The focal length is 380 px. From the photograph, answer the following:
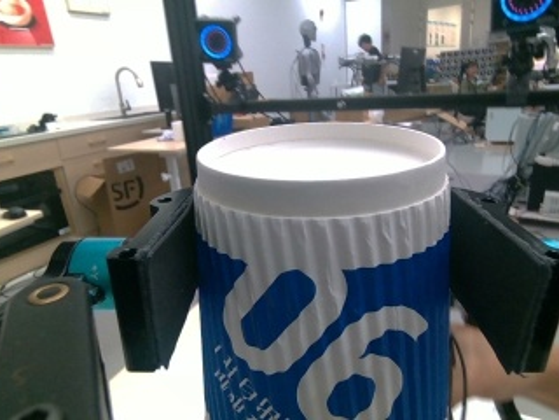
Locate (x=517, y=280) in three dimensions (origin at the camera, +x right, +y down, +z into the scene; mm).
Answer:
(46, 14, 71)

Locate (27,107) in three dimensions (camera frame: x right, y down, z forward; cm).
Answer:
(-193.4, -78.4, 293.4)

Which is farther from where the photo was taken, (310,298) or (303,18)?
(303,18)

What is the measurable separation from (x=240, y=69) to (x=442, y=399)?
4.406 feet

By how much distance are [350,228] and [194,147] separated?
1.435 meters

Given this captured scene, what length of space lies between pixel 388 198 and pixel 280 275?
0.083ft

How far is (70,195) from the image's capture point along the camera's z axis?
8.783ft

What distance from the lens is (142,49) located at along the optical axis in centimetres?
379.6

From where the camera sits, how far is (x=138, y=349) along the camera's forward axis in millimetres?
74

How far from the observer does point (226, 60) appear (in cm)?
119.9

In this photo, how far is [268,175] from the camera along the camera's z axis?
0.072 metres

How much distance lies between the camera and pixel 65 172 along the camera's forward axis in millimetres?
2653

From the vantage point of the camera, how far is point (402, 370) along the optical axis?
3.05 inches

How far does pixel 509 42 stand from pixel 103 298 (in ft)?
3.283

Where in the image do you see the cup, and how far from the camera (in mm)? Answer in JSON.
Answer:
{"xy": [320, 217], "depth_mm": 70}

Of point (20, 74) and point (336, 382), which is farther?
point (20, 74)

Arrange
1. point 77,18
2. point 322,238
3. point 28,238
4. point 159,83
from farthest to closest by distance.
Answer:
point 77,18
point 159,83
point 28,238
point 322,238

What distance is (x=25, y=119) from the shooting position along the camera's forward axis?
292.8cm
